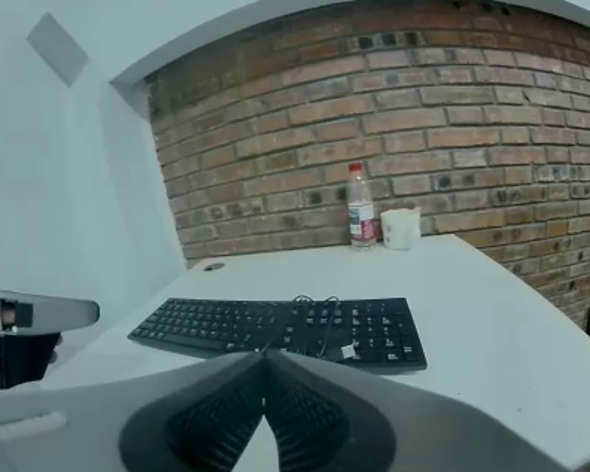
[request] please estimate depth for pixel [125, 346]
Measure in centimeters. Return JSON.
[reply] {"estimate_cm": 30.3}
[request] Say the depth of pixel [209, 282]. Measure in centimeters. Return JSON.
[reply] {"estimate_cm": 53.8}
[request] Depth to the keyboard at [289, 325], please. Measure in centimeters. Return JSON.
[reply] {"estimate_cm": 29.2}
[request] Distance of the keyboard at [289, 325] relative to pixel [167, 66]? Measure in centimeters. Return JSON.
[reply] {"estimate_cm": 85.4}
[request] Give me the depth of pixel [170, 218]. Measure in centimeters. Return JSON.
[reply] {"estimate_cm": 71.8}
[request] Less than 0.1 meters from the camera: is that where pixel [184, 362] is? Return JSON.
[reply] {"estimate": false}
